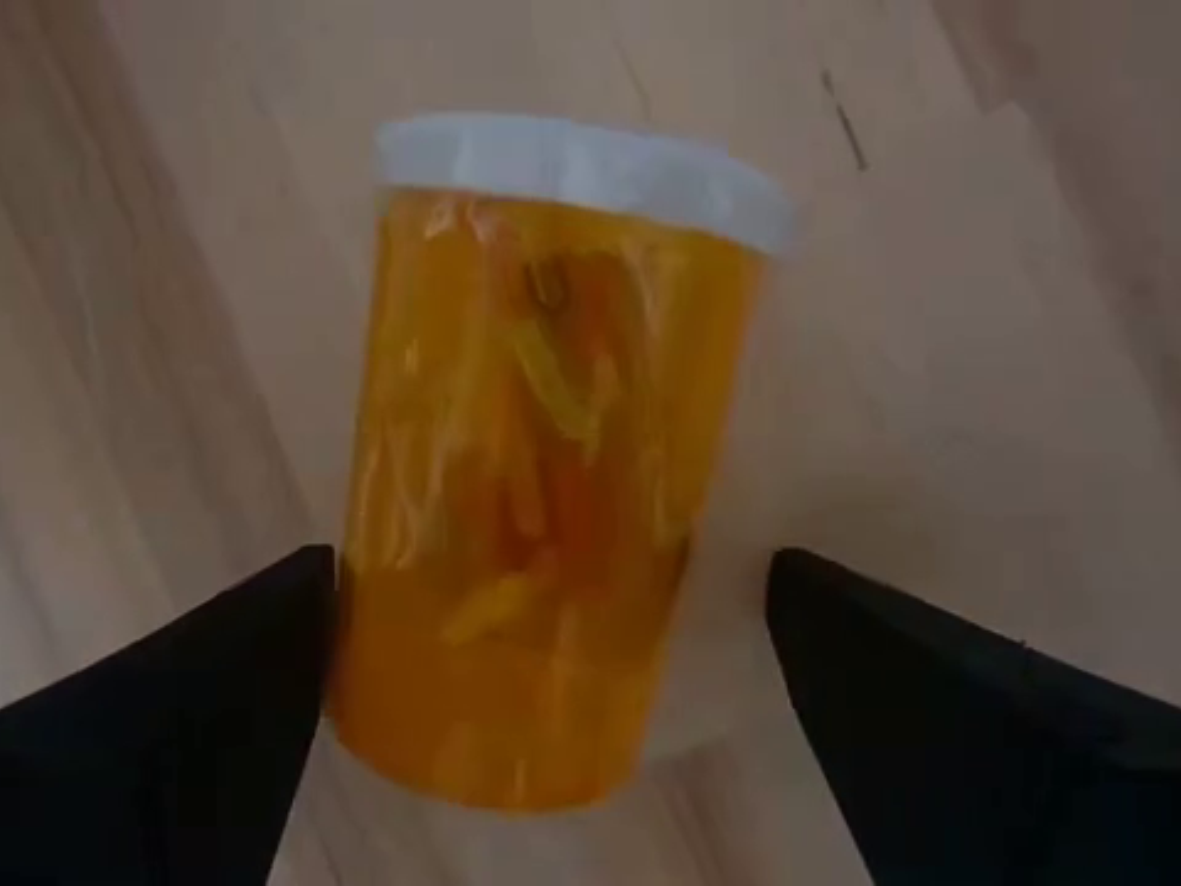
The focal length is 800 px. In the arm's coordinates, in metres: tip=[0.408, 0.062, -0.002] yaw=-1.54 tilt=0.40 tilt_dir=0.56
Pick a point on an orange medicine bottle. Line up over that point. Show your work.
Orange medicine bottle: pixel (542, 444)
Going straight down, the gripper lands at: (571, 589)
Offset right in the picture ≈ 0.001 m
Offset up in the picture ≈ 0.019 m
Picture right, in the arm's axes = (cos(yaw), sin(yaw)) = (cos(-1.54), sin(-1.54)) = (0.031, -1.000)
Picture up, in the arm's axes = (-sin(yaw), cos(yaw)) = (1.000, 0.031)
Move = offset right · picture right + offset up · picture up = 0.001 · (0.031, -1.000) + 0.019 · (1.000, 0.031) = (0.019, 0.000) m
Goal = tip + move = (0.408, 0.062) + (0.019, 0.000) = (0.427, 0.062) m
Length of the move = √(0.019² + 0.000²) = 0.019 m
Lined up already (within 0.02 m)? 0.019 < 0.02, so yes
